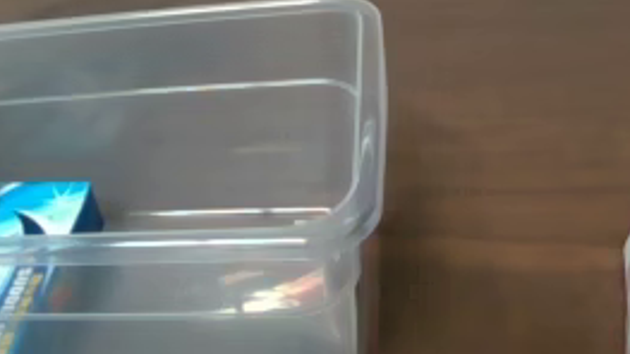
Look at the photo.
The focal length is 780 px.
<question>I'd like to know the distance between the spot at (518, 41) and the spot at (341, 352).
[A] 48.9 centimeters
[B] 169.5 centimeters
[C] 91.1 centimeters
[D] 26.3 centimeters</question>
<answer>[D]</answer>
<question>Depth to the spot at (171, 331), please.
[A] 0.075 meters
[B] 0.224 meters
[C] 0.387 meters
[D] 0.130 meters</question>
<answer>[B]</answer>
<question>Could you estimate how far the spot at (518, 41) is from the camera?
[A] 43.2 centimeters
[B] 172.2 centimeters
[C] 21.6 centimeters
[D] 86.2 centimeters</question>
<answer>[A]</answer>
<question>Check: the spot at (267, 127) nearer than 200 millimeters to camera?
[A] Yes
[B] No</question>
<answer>[B]</answer>
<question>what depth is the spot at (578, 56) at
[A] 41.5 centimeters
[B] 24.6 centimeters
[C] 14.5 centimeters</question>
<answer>[A]</answer>
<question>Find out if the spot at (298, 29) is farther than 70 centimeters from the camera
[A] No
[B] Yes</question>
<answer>[A]</answer>
